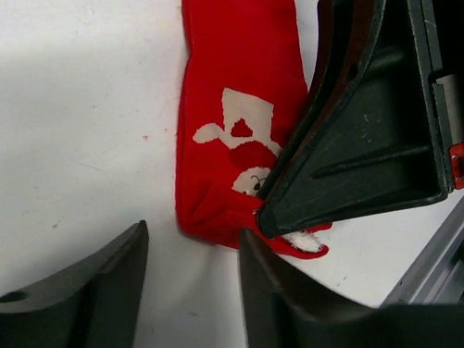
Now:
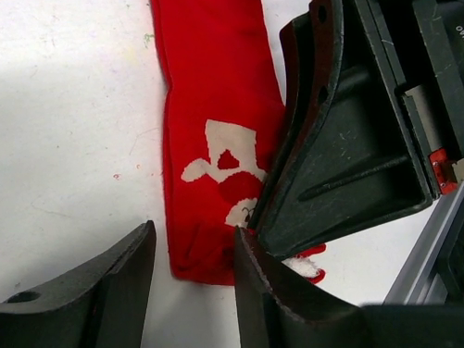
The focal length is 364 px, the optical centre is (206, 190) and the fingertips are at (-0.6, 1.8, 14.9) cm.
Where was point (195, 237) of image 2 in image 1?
[203, 197]
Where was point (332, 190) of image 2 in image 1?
[346, 171]
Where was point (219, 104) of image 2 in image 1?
[238, 74]
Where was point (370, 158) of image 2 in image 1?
[391, 144]
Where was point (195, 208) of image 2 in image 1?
[205, 169]
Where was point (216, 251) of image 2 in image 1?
[222, 214]
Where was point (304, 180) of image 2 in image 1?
[320, 157]
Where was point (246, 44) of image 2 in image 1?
[273, 18]
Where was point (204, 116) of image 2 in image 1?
[222, 84]
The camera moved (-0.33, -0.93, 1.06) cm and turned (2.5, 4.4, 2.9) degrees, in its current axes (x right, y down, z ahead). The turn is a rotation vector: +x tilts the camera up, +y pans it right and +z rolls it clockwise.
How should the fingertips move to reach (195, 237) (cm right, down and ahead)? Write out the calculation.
Same point in image 1: (203, 197)
Lens distortion: small
Without the rotation = (203, 197) rotated by (-2.5, -4.4, -2.9) degrees = (176, 214)
Shift in y = 214 − 237 = -23 px
Pixels from centre = 214 − 190 = 24 px
Depth = (focal length × move down − pixels from centre × move ahead) ÷ shift = (364 × (-0.93) − 24 × 1.06) ÷ (-23) = (-338.52 − 25.44) ÷ (-23) = -363.96 ÷ (-23) = 15.8 cm
Right of the camera = (x − centre x) × depth ÷ focal length = (195 − 206) × 15.8 ÷ 364 = -0.5 cm
Down from the camera = (y − centre y) × depth ÷ focal length = (237 − 190) × 15.8 ÷ 364 = 2.0 cm
From the fingertips = (right, down, depth) − fingertips = (-0.5, 2.0, 15.8) − (-0.6, 1.8, 14.9) = (0.1, 0.2, 0.9) cm
If I closed now, would that point be between the fingertips? yes
